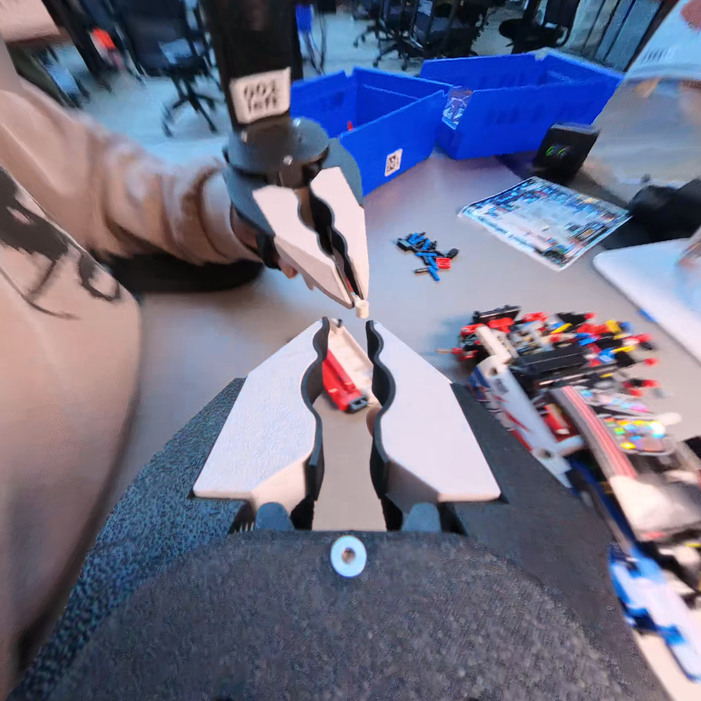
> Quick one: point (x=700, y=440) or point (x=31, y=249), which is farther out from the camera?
point (x=31, y=249)
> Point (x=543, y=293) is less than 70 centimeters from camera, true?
yep
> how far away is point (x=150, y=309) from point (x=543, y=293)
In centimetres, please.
44.8 centimeters
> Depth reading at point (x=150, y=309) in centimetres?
33.4 centimeters
